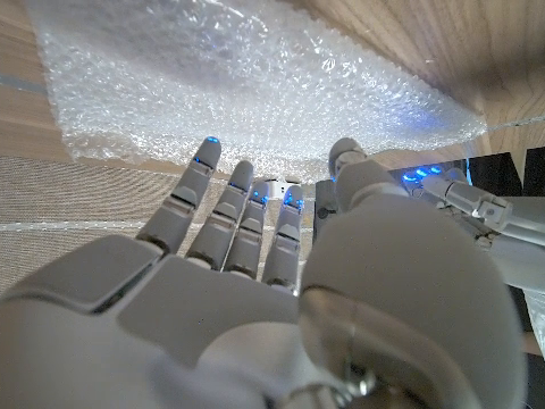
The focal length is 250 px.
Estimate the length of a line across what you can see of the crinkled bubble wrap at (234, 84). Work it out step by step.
Actual size ≈ 34.3 cm
Opposite edges: (45, 65), (465, 109)
Size in pixels = √((465 − 45)² + (109 − 65)²) = 422 px
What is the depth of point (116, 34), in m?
0.14
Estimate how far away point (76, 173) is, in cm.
43.4
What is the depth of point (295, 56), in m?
0.16
